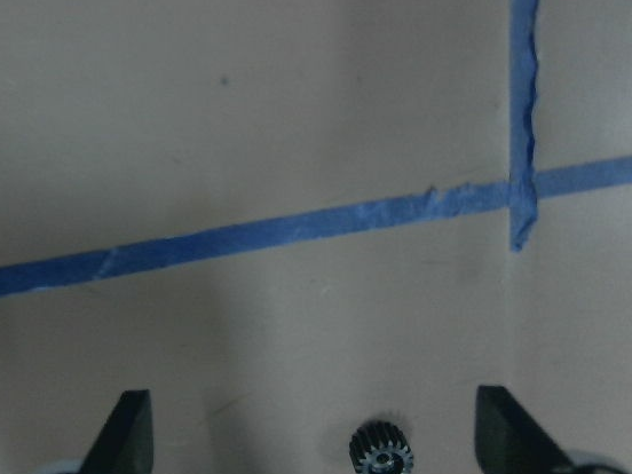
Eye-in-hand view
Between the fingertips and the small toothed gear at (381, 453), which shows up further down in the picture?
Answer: The small toothed gear at (381, 453) is further down in the picture.
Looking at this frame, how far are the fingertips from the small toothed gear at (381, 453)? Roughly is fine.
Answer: The small toothed gear at (381, 453) is located 6 cm from the end effector's fingertips.
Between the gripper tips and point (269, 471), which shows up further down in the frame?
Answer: In the frame, point (269, 471) appears further down.
